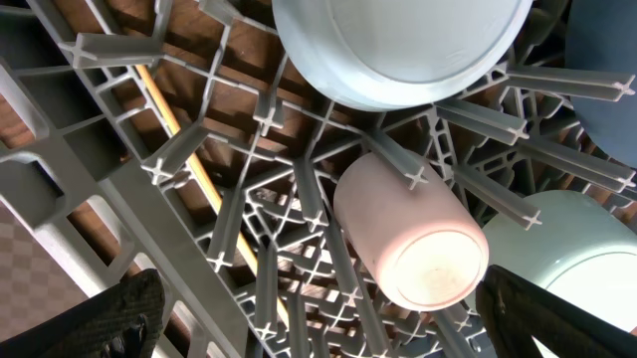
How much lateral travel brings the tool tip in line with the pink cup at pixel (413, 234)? Right 45 millimetres
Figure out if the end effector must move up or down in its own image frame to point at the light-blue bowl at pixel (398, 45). Up
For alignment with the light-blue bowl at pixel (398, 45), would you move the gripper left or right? Right
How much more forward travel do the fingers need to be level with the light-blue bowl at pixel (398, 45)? 68 millimetres
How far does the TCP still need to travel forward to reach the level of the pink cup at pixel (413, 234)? 54 millimetres
